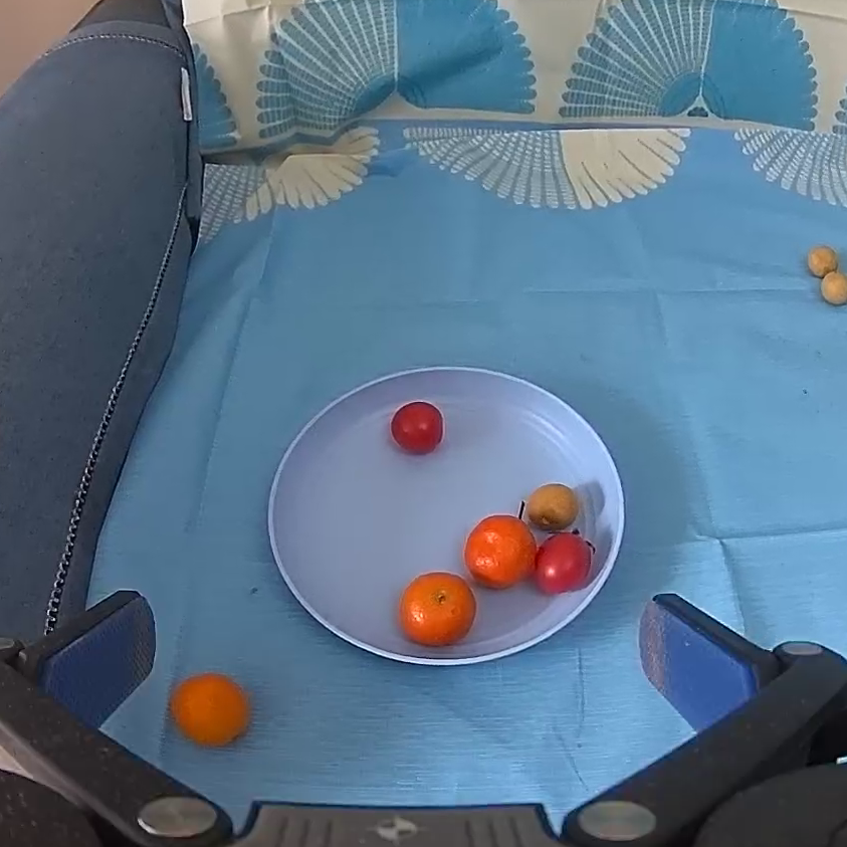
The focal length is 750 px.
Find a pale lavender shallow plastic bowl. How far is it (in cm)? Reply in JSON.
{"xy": [364, 516], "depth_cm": 42.5}
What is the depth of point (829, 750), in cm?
8.0
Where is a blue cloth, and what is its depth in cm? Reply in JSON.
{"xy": [822, 484], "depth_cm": 41.4}
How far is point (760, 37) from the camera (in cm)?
59.3
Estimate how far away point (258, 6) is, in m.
0.580
